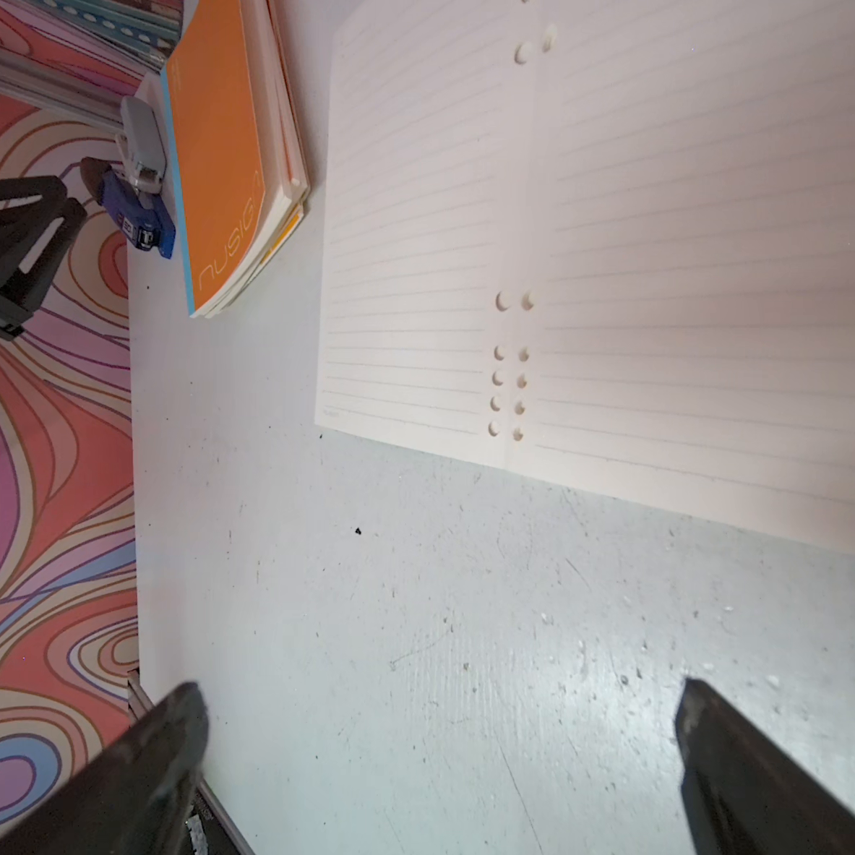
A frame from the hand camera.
(1) Say whether the arm needs to shift left or right to align with the notebook at (744, 263).
Solution: right
(2) how far till the fingertips are even with the notebook at (744, 263)
Report lengths in mm.
Solution: 80
